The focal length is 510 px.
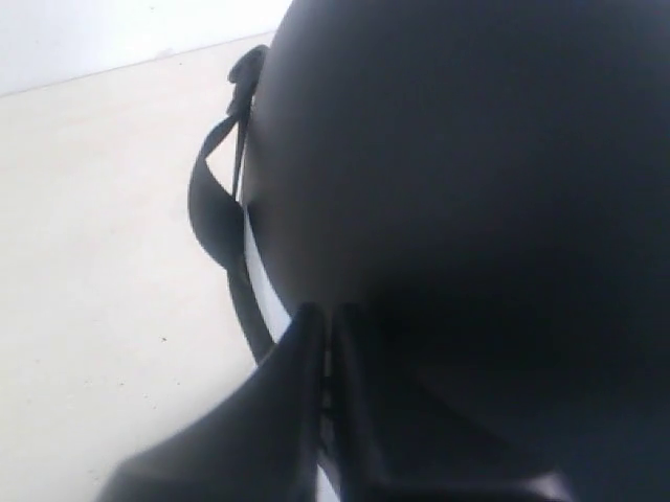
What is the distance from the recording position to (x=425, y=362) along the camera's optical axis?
0.11m

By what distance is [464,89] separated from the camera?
92 millimetres

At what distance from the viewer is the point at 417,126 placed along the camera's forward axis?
3.90 inches

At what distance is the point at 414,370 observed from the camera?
10.8 cm

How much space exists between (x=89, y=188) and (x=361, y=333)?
0.46m

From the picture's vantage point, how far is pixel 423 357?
0.347 ft

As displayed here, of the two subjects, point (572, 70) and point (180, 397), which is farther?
point (180, 397)

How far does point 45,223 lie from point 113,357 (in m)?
0.14

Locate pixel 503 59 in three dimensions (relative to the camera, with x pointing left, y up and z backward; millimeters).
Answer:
(-29, 29, -88)

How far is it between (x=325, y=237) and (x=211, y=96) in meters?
0.51

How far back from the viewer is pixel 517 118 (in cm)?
8.7

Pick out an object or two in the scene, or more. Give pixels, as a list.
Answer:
- black strap (210,200)

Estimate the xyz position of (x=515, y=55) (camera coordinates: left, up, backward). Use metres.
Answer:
(-0.030, 0.029, -0.087)

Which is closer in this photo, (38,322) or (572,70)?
(572,70)

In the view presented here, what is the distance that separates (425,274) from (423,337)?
13 mm

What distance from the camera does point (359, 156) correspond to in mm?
109

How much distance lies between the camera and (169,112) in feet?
1.85

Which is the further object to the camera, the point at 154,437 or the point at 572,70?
the point at 154,437
